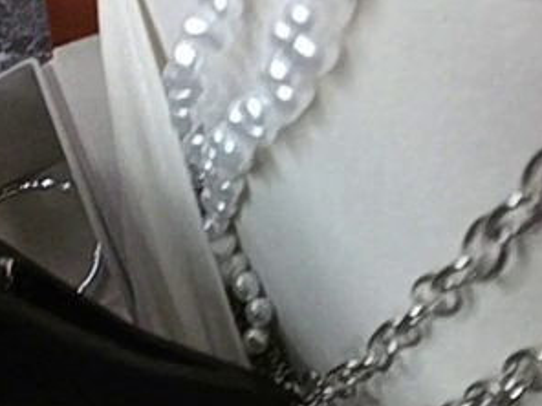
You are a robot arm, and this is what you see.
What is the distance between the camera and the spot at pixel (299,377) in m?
0.121
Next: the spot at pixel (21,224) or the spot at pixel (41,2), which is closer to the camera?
spot at pixel (21,224)
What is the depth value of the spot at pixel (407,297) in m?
0.078
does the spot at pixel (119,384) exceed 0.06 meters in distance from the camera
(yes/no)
yes
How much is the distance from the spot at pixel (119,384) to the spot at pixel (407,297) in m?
0.050
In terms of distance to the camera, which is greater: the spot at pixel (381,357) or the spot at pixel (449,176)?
spot at pixel (381,357)
